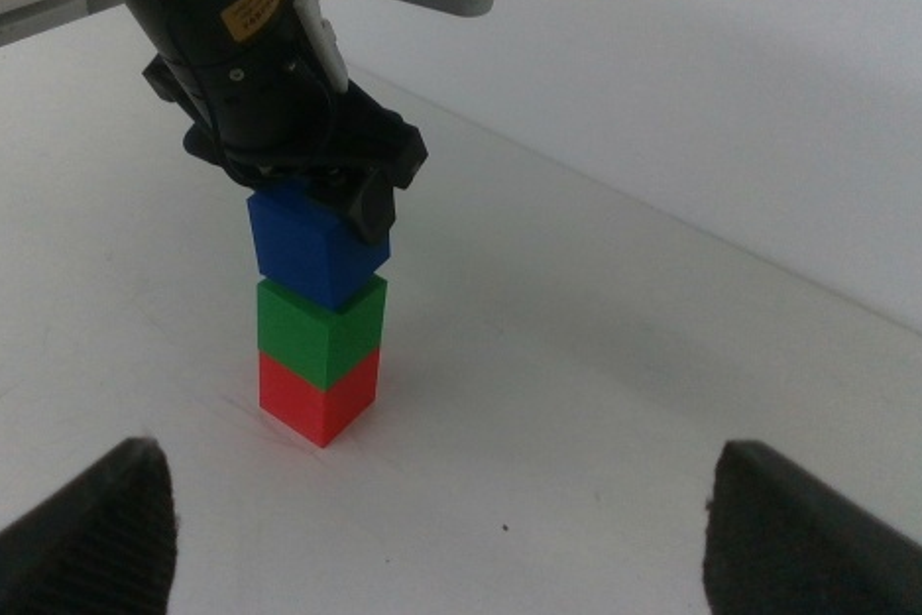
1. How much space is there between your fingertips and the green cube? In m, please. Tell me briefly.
The gap from the gripper tips to the green cube is around 0.352 metres.
